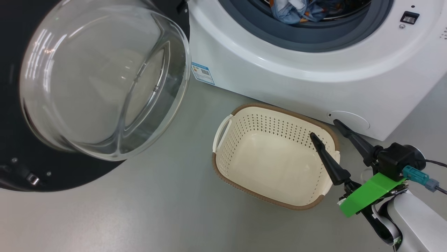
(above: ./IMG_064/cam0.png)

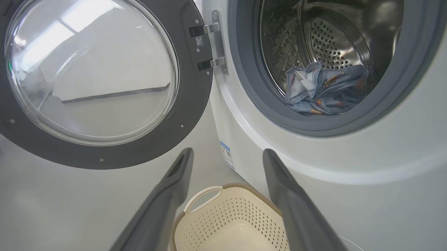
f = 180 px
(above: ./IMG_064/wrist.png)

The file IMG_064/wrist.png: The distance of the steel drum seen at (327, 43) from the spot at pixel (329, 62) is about 59 mm.
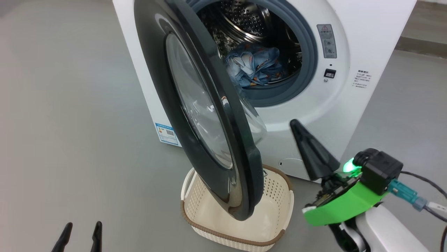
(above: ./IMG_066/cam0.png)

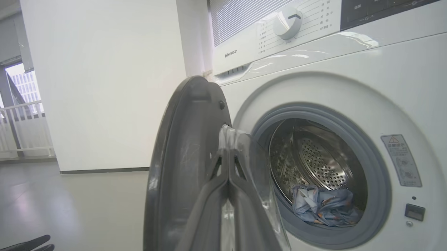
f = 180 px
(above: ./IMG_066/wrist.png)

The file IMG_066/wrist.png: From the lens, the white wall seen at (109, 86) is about 1839 mm away.
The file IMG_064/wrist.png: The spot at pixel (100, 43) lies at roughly 339 mm from the camera.
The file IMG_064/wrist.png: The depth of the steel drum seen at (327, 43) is 588 mm.
